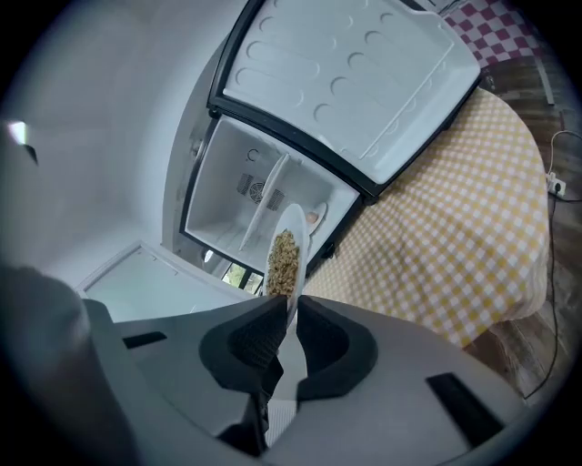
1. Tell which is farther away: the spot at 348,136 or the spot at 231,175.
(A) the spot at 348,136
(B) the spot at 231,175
B
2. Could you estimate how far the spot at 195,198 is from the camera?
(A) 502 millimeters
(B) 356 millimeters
B
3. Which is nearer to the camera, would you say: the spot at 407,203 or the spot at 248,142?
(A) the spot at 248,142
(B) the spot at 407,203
B
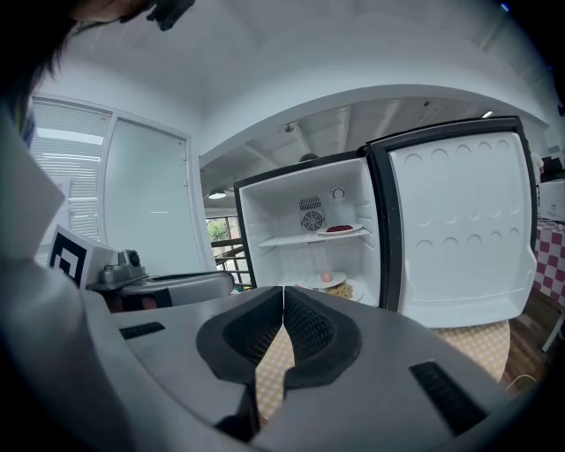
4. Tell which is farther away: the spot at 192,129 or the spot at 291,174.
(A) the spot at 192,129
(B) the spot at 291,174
A
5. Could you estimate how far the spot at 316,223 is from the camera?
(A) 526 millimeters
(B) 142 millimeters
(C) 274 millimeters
A
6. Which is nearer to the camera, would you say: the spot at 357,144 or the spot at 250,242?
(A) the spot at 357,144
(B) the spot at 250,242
B
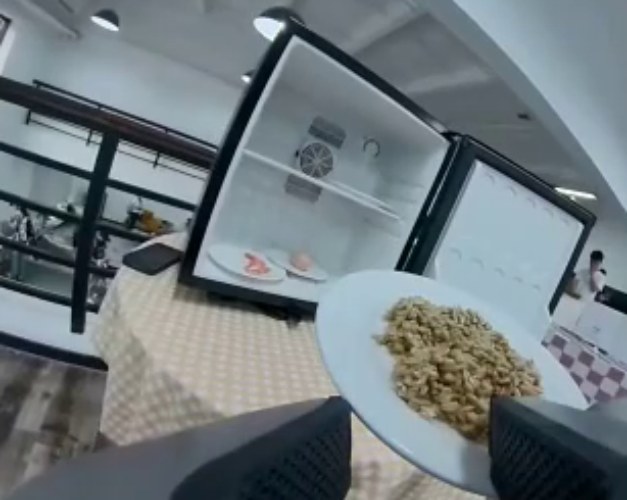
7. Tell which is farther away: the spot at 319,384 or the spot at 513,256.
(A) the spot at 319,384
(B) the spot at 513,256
B
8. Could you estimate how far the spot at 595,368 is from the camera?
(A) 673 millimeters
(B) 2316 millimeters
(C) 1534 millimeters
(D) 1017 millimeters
D
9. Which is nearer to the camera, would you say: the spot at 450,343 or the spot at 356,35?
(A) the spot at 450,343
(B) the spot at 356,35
A
